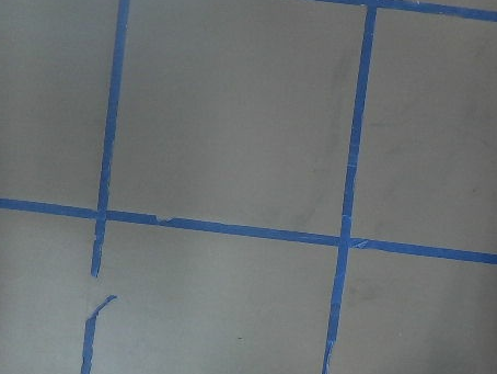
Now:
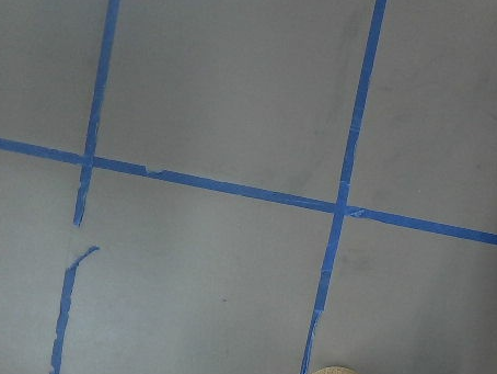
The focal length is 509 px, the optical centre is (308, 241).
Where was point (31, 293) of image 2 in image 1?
[54, 345]
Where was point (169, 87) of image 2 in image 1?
[173, 139]
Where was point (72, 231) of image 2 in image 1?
[90, 283]
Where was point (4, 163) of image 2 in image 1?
[23, 223]
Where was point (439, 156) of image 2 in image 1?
[435, 184]
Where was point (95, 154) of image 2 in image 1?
[108, 207]
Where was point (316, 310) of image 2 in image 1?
[329, 342]
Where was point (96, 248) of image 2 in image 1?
[114, 297]
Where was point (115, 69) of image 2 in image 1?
[122, 127]
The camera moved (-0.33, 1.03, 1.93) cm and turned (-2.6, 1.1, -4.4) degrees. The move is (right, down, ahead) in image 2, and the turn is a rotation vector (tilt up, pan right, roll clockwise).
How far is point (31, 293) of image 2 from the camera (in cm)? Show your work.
Match in image 1: (54, 345)
Lens distortion: small
With the camera's turn undone = (54, 345) rotated by (2.6, -1.1, 4.4) degrees = (37, 302)
Parallax in y = 302 − 293 = 9 px, too small to triangulate
Depth ≈ 49.6 cm
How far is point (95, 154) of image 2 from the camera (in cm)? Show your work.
Match in image 1: (108, 207)
Lens distortion: small
With the camera's turn undone = (108, 207) rotated by (2.6, -1.1, 4.4) degrees = (100, 168)
Parallax in y = 168 − 154 = 14 px
Pixels from centre = 168 − 241 = -73 px
Depth = (focal length × move down − pixels from centre × move ahead) / parallax = (509 × 1.03 − (-73) × 1.93) / 14 = (524.27 − (-140.89)) / 14 = 665.16 / 14 = 47.5 cm
